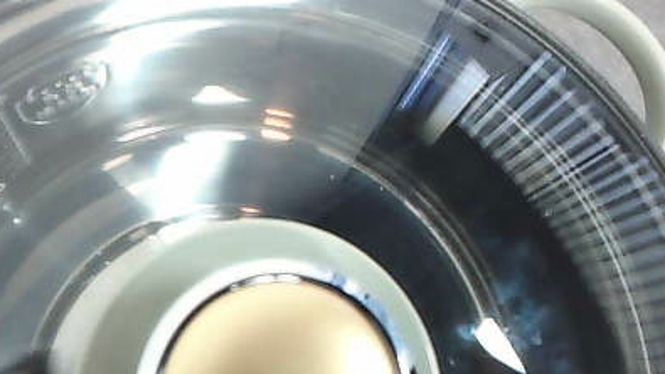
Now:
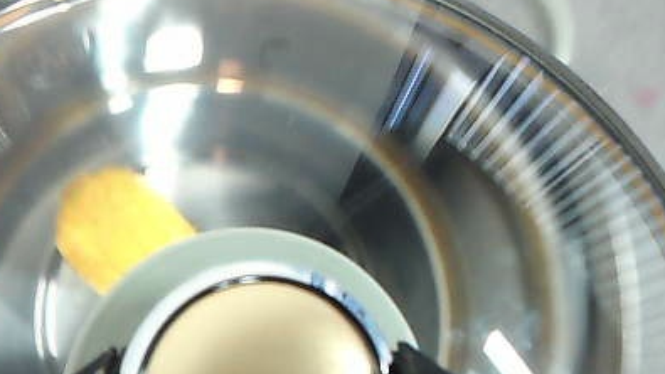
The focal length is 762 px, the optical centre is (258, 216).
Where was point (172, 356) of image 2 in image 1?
moved
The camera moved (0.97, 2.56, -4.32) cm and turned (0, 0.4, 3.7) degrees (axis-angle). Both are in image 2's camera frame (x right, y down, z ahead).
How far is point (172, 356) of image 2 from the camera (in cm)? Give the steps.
Match in image 1: it moved, so can't triangulate
Depth ≈ 11.4 cm
